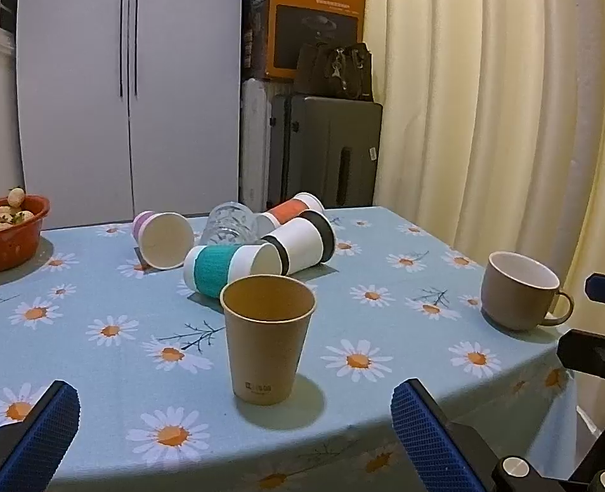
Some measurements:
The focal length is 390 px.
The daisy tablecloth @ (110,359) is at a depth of 12 in.
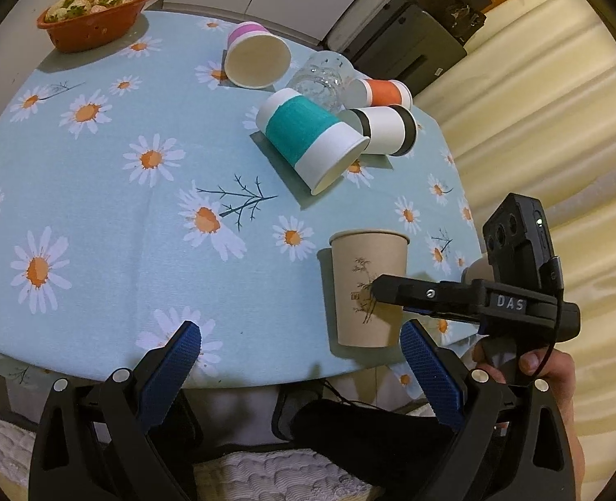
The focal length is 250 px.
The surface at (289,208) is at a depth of 9 in.
